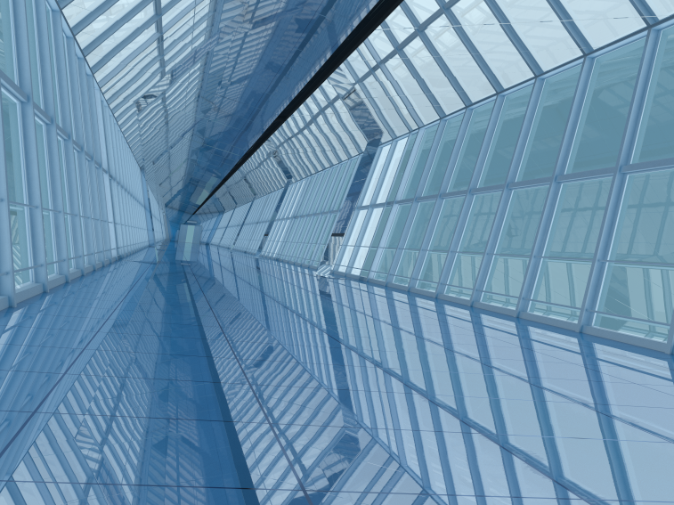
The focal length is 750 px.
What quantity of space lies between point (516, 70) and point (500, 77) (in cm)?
61

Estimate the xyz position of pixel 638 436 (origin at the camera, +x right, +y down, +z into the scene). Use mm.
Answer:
(1532, 878, 4334)

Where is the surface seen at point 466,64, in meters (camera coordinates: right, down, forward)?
(2.27, -3.13, 12.94)

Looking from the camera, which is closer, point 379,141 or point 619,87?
point 379,141

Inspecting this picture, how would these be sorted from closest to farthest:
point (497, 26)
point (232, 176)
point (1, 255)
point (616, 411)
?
point (616, 411), point (1, 255), point (497, 26), point (232, 176)

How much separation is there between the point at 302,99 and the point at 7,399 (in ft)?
41.3

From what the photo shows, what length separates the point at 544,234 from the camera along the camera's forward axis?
13084 mm

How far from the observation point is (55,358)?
199 inches

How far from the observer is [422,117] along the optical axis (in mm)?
20222

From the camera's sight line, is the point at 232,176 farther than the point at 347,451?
Yes

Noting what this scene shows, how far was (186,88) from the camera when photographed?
57.1 ft

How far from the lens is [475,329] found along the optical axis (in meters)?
10.0

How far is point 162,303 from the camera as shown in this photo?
9592mm

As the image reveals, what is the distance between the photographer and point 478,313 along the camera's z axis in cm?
1319

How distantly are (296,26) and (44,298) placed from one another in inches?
180

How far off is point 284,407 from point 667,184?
38920 millimetres

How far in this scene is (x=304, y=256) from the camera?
113 ft

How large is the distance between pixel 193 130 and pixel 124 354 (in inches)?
763

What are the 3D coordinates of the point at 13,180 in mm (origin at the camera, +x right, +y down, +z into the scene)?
(-7731, -1681, 18708)

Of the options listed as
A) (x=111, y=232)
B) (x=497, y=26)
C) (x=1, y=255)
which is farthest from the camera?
(x=111, y=232)

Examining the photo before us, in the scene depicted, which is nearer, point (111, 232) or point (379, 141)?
point (111, 232)

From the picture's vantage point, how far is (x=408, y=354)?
6.90 metres

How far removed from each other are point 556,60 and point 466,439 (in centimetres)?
1092
